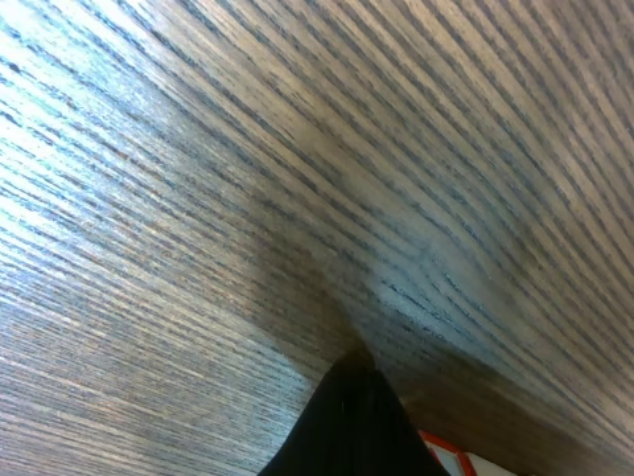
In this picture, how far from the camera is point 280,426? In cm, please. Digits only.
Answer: 10.2
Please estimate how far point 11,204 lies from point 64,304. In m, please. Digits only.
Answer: 0.020
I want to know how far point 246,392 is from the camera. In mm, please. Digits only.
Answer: 95
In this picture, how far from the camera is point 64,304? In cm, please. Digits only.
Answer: 8.1
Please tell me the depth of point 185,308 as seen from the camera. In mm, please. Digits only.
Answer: 83
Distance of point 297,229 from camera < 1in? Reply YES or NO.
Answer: NO
